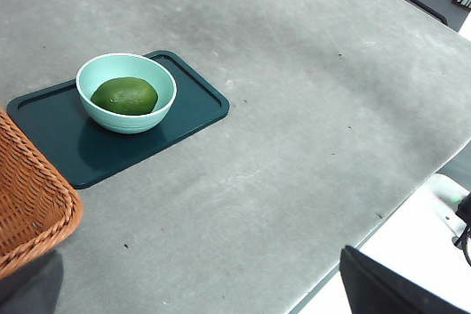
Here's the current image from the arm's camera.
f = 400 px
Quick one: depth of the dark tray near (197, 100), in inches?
23.1 in

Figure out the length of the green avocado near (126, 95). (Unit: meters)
0.076 m

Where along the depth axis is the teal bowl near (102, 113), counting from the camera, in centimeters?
47.3 cm

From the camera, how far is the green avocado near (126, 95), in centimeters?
49.9 cm

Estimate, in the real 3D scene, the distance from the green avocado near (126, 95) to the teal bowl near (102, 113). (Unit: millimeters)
43 mm

